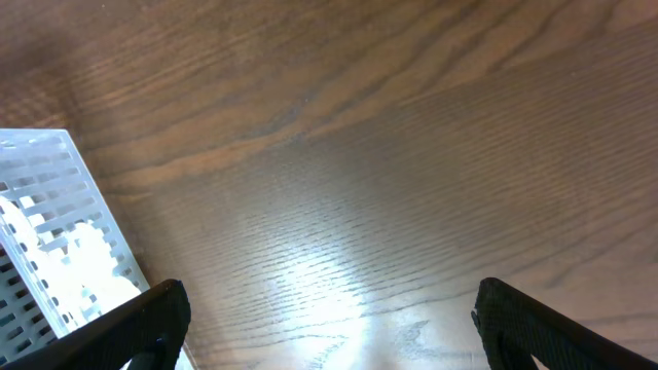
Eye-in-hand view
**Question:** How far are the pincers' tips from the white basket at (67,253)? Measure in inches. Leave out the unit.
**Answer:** 9.5

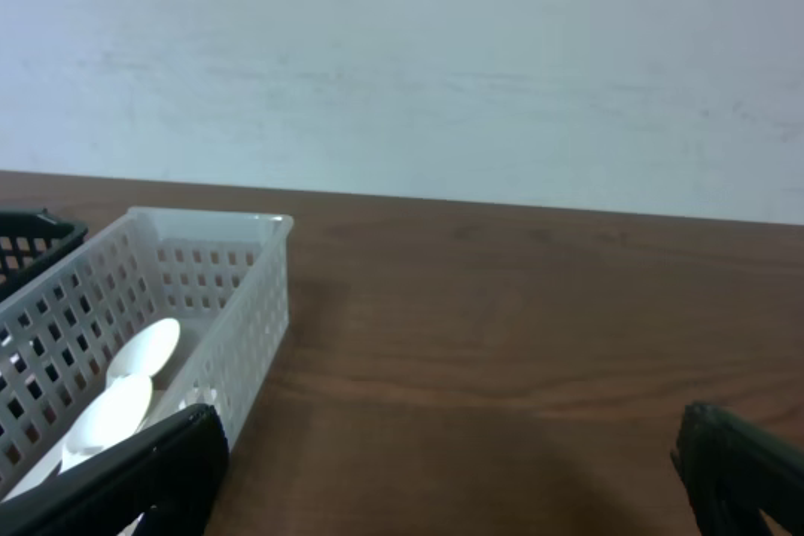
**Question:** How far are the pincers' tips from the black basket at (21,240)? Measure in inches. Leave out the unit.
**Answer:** 16.0

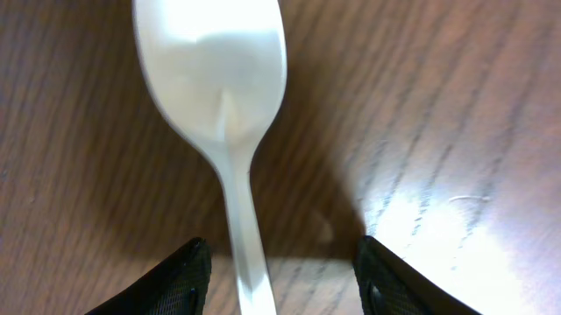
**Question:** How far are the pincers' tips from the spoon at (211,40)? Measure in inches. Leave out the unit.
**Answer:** 2.8

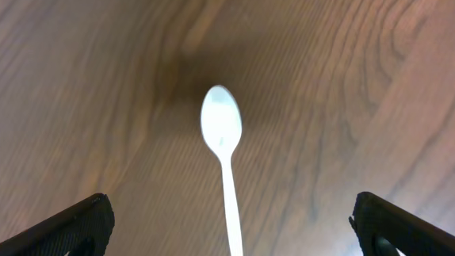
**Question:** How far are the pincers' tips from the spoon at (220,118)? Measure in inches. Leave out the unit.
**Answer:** 6.0

